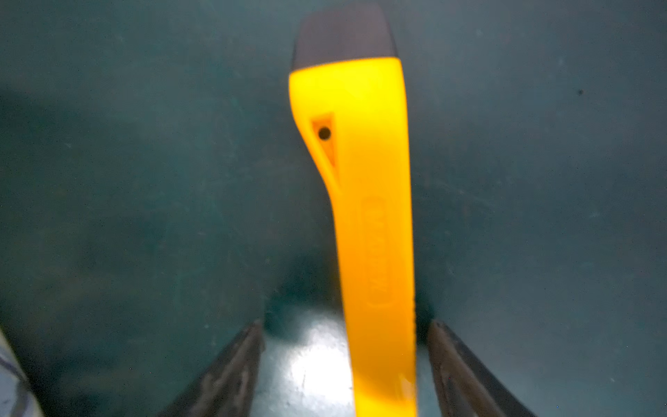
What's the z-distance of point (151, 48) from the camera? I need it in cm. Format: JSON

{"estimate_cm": 9.9}

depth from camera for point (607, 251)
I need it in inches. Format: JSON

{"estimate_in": 3.5}

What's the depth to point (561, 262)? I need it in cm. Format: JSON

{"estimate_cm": 9.1}

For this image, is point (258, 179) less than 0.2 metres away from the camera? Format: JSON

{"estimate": true}

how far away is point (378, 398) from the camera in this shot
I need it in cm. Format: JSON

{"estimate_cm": 8.3}

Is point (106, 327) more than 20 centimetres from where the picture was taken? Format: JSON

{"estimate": false}

